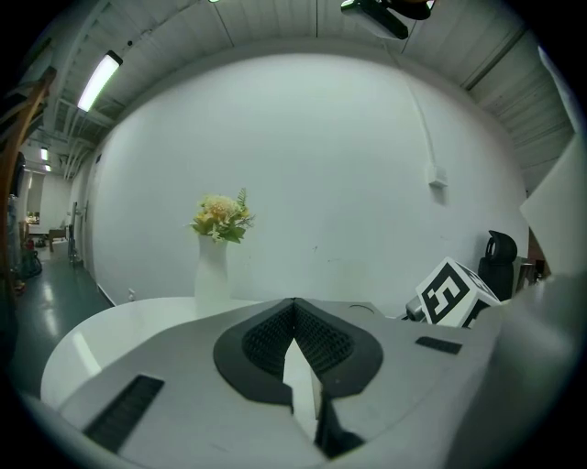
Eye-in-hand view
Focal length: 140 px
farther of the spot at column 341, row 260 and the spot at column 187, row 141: the spot at column 187, row 141
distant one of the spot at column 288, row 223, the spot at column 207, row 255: the spot at column 288, row 223
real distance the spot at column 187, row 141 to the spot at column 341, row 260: 97.2 cm
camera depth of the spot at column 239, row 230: 31.1 cm
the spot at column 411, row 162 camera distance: 44.6 cm
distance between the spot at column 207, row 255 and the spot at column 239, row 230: 9.6 cm
